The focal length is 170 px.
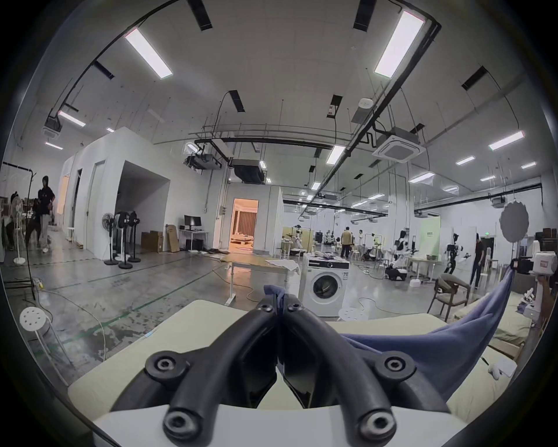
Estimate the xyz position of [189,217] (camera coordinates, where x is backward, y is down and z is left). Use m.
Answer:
(-5.372, -0.210, 3.188)

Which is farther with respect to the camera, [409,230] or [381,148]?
[409,230]

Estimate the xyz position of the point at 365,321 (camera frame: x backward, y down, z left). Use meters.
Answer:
(-0.972, 0.726, -0.638)

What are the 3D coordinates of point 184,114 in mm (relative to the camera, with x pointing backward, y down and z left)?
(-5109, -4459, 3863)

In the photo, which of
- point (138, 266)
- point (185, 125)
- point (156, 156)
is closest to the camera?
point (138, 266)

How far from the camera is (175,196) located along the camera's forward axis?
4.918m

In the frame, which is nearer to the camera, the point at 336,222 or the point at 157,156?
the point at 157,156

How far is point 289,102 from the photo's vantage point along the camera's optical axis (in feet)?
14.783

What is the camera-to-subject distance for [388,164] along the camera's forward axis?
22.347 feet

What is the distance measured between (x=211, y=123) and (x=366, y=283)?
811.1 centimetres

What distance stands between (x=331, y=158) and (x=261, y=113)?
3214mm

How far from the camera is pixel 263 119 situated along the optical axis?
5.635 metres

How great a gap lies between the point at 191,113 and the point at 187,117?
382 millimetres

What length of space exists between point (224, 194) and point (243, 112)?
11.619 feet

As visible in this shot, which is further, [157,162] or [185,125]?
[185,125]

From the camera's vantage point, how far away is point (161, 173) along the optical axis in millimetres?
4081

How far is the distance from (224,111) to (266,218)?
15.748ft

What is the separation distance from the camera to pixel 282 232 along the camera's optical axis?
320.32 inches

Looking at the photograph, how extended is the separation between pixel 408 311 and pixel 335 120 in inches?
241.03

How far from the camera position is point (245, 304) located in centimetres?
227.1

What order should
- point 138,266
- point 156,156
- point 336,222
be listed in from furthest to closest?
point 336,222 → point 156,156 → point 138,266

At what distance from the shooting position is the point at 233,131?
242.10 inches

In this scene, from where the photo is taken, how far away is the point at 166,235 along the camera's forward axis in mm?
4608
